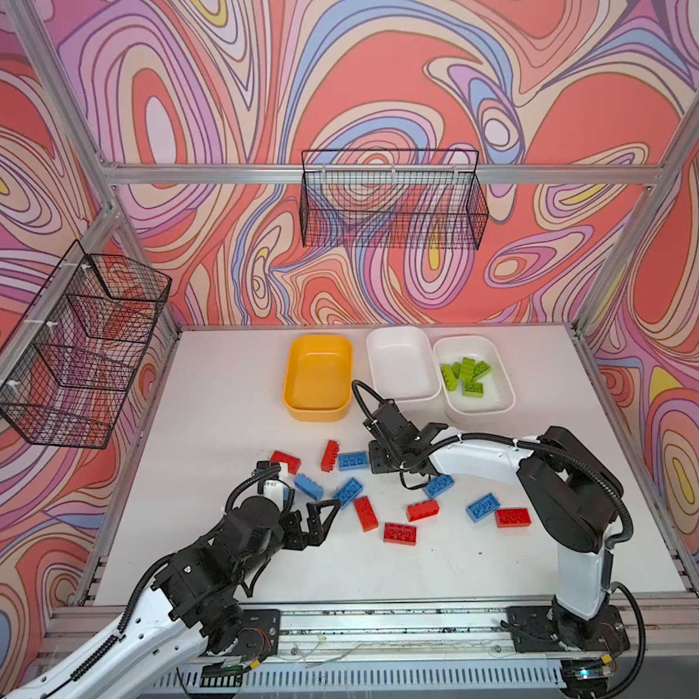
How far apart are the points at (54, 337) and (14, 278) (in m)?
0.110
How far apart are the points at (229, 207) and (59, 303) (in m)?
0.437
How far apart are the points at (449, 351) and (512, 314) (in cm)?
28.0
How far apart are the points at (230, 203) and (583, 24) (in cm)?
77.8
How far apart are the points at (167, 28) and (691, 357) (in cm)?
116.9
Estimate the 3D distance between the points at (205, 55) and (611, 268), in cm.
105.1
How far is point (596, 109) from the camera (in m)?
0.866
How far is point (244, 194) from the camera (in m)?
0.989
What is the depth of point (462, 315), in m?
1.254
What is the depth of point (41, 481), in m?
0.758
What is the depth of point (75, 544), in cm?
84.1
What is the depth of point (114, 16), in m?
0.733
